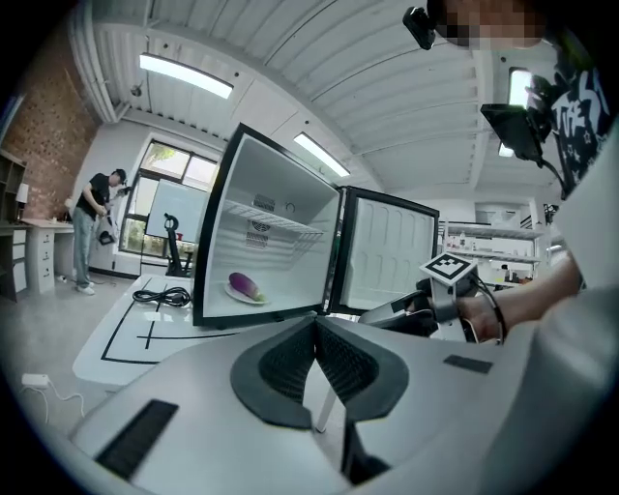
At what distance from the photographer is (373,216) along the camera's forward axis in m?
0.503

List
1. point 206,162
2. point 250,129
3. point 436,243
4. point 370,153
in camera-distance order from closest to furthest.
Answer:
point 250,129, point 436,243, point 370,153, point 206,162

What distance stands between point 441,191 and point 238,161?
381.8 centimetres

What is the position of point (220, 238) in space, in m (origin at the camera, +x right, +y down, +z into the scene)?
(-0.306, -0.029, 0.444)

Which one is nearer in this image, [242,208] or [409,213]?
[242,208]

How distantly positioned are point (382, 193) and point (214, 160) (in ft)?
11.857

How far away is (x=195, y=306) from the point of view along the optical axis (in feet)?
0.792

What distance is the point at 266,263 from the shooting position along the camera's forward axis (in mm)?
577

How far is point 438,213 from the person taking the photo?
1.629 ft

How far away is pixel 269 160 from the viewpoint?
0.364 meters

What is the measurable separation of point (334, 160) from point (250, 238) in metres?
2.232

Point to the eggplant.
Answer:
[244,285]

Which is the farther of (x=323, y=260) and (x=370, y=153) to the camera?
(x=370, y=153)

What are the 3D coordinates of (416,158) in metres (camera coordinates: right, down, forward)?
(1.846, -1.566, 2.007)

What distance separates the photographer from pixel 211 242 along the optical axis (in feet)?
0.853

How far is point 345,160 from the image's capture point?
8.464 ft

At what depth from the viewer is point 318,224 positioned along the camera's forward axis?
57.4 cm

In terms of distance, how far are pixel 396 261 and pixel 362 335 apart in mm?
509
